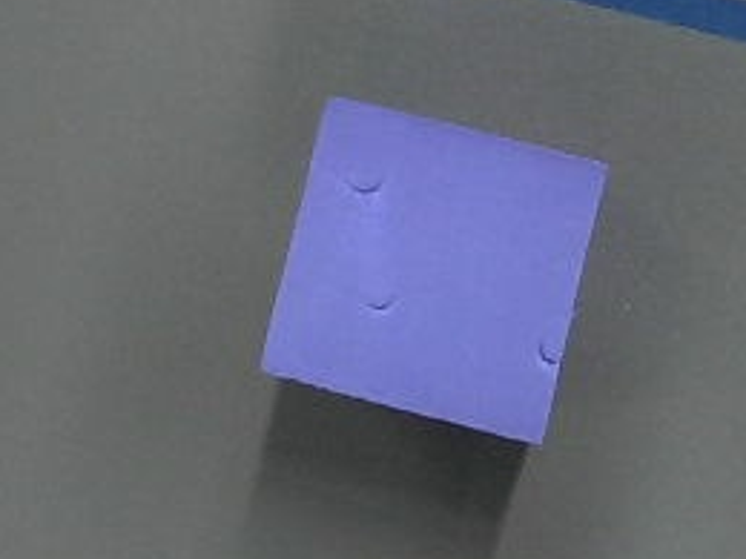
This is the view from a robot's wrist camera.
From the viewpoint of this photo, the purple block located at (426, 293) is 11 inches away.
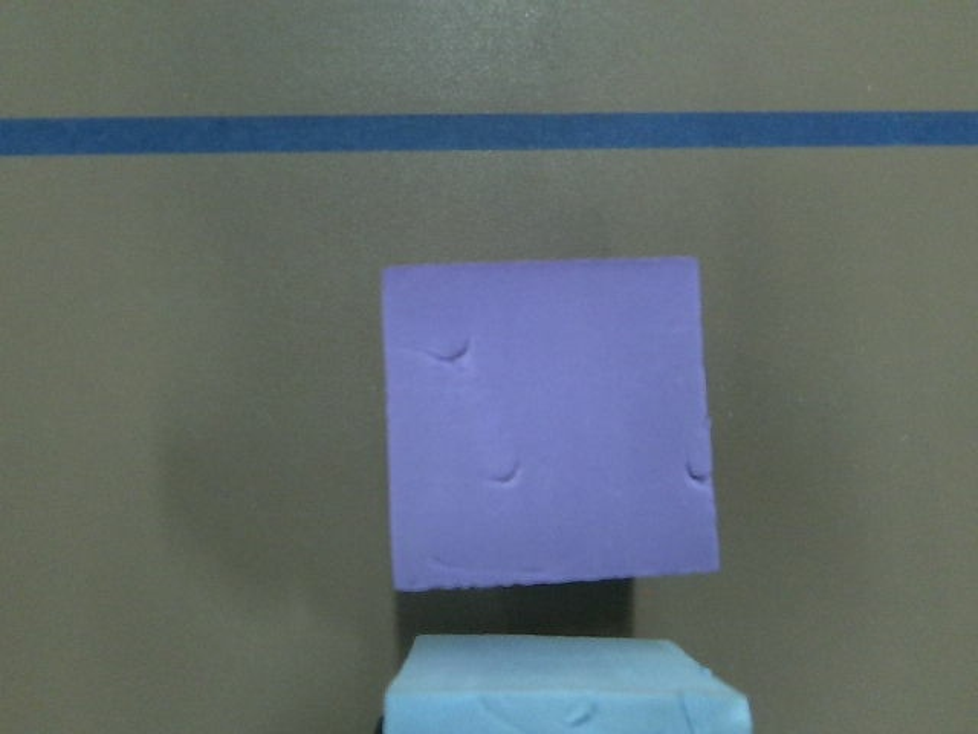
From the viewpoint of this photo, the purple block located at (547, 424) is 5 inches away.
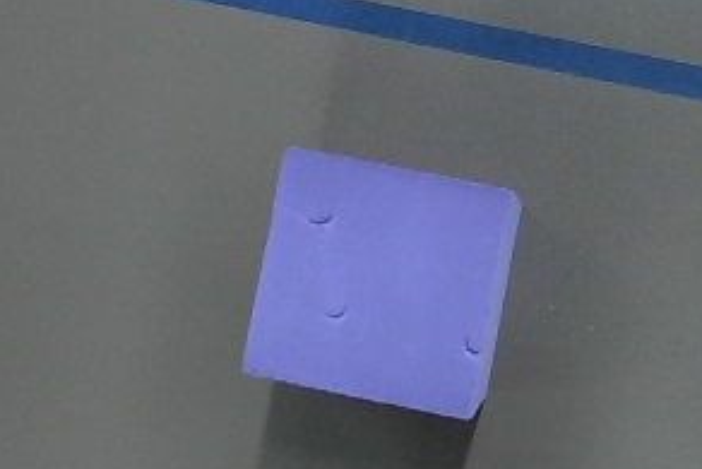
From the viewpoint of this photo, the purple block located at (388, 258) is 11 inches away.
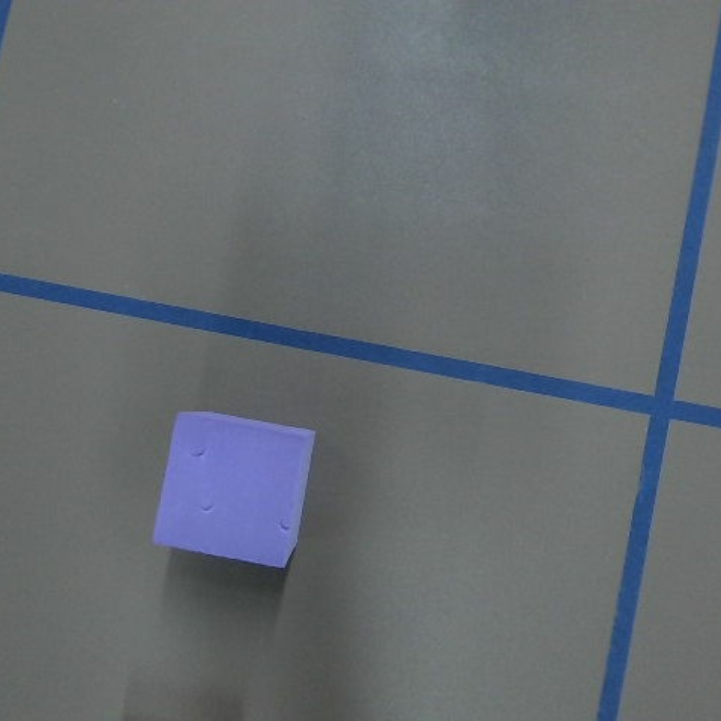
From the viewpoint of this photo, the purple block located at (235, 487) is 12 inches away.
